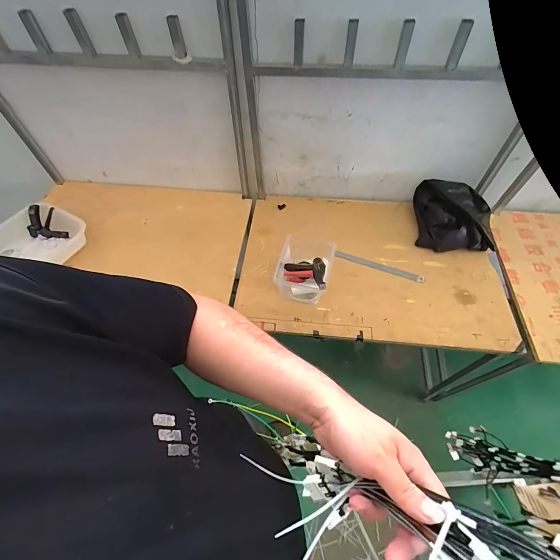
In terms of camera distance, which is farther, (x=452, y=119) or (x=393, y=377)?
(x=393, y=377)

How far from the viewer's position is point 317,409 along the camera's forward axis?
313 mm

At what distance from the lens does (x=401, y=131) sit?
1004mm

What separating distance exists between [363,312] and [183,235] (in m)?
0.709

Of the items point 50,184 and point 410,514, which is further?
point 50,184

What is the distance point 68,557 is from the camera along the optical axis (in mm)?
153

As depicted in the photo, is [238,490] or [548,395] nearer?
[238,490]

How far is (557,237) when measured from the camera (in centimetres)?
109.6

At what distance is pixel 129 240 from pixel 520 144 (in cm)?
141.7

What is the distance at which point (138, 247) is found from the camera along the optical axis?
3.643 feet

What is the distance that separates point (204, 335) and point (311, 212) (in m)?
0.914

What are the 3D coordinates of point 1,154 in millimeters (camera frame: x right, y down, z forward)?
(-999, -450, 1062)

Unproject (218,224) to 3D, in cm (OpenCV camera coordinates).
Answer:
(-23.7, -21.4, 114.8)

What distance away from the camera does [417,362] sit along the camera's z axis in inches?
59.37

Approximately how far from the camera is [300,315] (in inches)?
36.75

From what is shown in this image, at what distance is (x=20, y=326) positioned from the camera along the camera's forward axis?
18.1 centimetres

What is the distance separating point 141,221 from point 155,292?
2.969 ft

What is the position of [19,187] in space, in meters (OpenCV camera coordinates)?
(-1.040, -0.370, 1.179)

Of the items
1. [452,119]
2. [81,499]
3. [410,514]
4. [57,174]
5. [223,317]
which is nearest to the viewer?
[81,499]

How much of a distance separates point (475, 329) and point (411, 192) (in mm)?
581

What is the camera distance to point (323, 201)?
121.5 centimetres

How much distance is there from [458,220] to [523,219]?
14.88 inches

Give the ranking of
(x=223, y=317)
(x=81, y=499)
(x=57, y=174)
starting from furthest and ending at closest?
(x=57, y=174) > (x=223, y=317) > (x=81, y=499)
